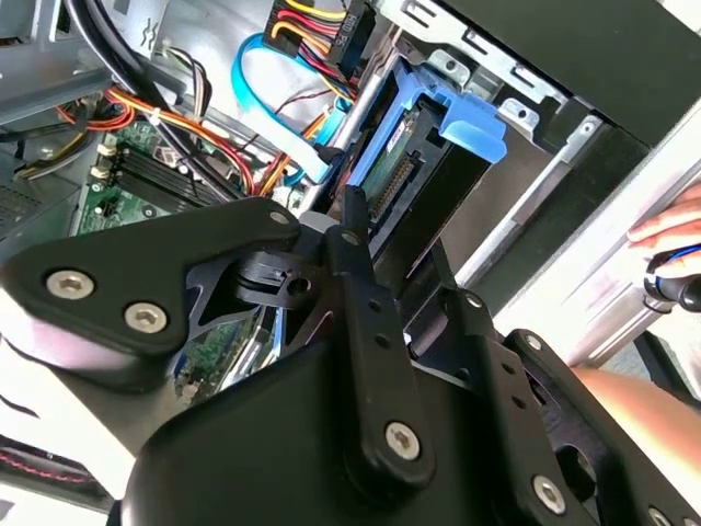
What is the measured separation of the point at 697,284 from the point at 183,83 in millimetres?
431

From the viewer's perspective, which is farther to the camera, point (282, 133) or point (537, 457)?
point (282, 133)

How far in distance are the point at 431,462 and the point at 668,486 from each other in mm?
61

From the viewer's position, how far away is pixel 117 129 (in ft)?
1.05

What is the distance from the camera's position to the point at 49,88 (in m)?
0.23

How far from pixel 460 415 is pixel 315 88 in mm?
288

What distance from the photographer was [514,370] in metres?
0.10

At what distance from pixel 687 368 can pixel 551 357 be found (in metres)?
0.59

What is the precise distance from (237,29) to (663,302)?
1.439 ft

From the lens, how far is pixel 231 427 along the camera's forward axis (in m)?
0.06

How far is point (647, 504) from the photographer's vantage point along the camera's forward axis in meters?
0.08

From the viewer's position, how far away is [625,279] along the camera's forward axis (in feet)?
1.31

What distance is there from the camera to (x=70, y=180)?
14.03 inches

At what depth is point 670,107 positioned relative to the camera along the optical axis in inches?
6.16

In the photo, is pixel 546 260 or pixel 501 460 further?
pixel 546 260

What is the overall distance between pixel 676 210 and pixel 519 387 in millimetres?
353

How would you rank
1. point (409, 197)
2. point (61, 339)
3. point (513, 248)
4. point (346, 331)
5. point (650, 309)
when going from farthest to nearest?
1. point (650, 309)
2. point (513, 248)
3. point (409, 197)
4. point (346, 331)
5. point (61, 339)

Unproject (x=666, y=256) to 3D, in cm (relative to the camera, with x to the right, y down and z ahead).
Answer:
(26.5, -0.3, 35.9)

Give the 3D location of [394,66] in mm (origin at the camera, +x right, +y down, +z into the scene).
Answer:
(18, -79, 174)

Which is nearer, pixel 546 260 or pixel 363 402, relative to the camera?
pixel 363 402

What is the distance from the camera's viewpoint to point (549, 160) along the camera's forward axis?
0.599 feet

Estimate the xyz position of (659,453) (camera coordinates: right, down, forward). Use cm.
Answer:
(25.2, 15.7, 34.9)

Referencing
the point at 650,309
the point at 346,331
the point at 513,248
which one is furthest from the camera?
the point at 650,309
